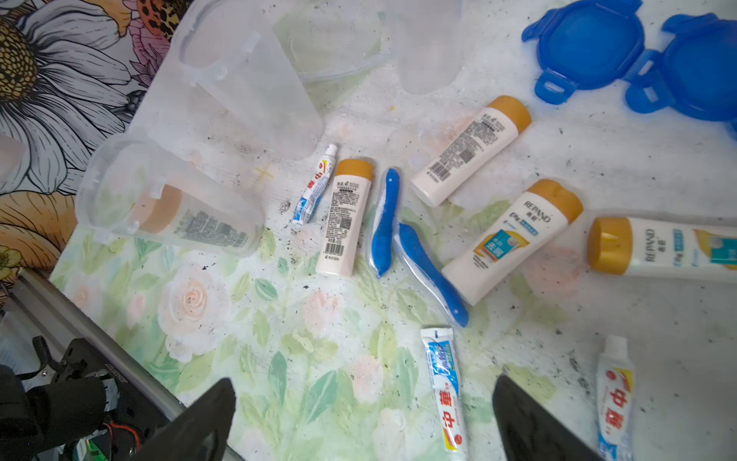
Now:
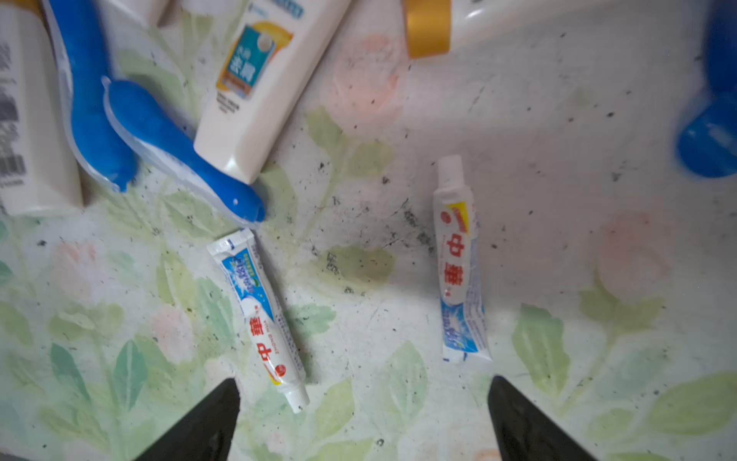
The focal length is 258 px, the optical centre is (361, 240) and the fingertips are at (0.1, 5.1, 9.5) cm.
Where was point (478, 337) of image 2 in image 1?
out of view
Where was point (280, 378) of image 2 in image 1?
[457, 445]
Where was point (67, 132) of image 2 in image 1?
[367, 241]
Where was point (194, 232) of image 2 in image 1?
[410, 316]
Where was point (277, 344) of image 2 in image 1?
[459, 418]
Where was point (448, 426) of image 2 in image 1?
out of view
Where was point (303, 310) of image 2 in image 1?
[473, 400]
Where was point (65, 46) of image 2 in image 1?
[384, 202]
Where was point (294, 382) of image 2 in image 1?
[466, 454]
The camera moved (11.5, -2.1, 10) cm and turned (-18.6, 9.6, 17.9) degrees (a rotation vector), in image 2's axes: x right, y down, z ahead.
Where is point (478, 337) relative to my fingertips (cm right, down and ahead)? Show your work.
In image 1: out of view, so can't triangulate
Depth: about 13.4 cm
Right of the camera: about 6.1 cm
Down from the camera: about 4.7 cm
Offset = (right, down, depth) - fingertips = (6.1, 4.7, 13.4) - (0.1, 5.1, 9.5) = (6.0, -0.4, 3.9) cm
Between the fingers? no
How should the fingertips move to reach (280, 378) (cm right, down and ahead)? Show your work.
In image 1: (457, 445)
Lens distortion: small
Corrected for the turn = (457, 445) rotated by (18.6, -9.6, -17.9) degrees = (435, 304)
Disparity in x = 435 - 280 = 155 px
Pixels from centre = 435 - 361 = 74 px
Depth = (focal length * move right - pixels from centre * move ahead) / disparity = (258 * 11.5 - 74 * 10) / 155 = (2967 - 740) / 155 = 2227 / 155 = 14.4 cm
Right of the camera: about -4.5 cm
Down from the camera: about 7.1 cm
Offset = (right, down, depth) - fingertips = (-4.5, 7.1, 14.4) - (0.1, 5.1, 9.5) = (-4.6, 2.0, 4.9) cm
Between the fingers? no
